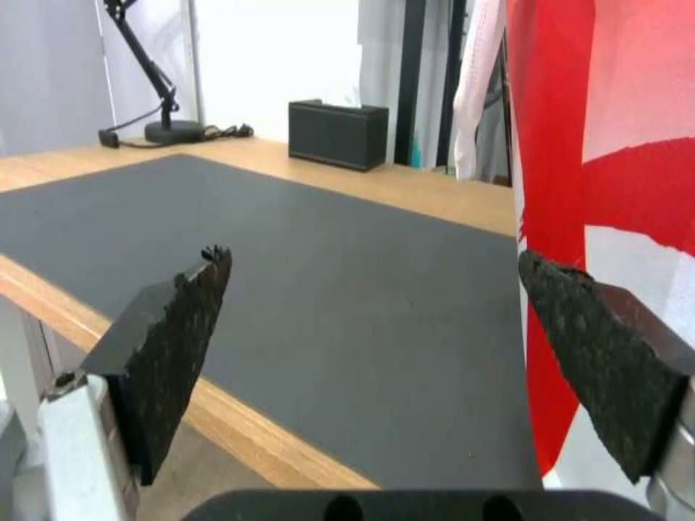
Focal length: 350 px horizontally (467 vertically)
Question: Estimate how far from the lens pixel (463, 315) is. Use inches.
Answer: 13.8 in

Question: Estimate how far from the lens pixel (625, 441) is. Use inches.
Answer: 3.3 in

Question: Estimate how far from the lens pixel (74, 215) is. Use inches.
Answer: 19.3 in

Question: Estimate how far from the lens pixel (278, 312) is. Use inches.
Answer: 13.5 in

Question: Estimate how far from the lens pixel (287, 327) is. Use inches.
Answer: 12.8 in

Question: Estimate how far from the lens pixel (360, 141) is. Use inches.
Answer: 29.1 in

